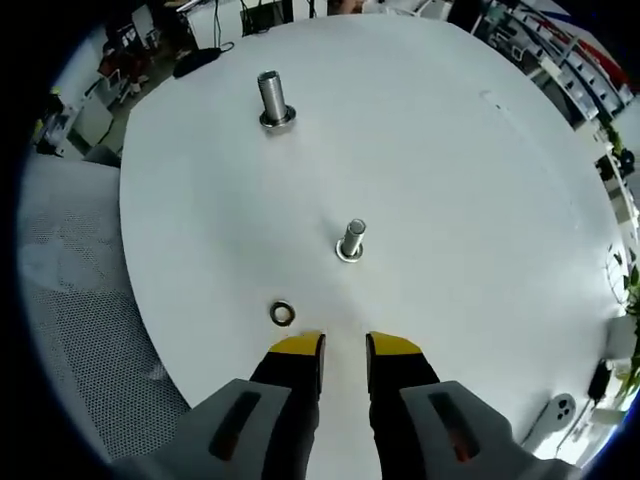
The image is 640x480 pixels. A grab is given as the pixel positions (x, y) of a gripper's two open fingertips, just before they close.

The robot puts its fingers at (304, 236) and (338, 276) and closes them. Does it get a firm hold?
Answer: No

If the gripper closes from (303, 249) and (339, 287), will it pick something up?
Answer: No

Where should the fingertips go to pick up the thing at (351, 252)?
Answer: [[333, 265], [367, 218]]

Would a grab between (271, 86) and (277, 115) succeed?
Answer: Yes

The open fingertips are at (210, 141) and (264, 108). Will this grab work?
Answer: No

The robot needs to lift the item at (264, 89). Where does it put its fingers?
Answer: [[246, 115], [298, 88]]

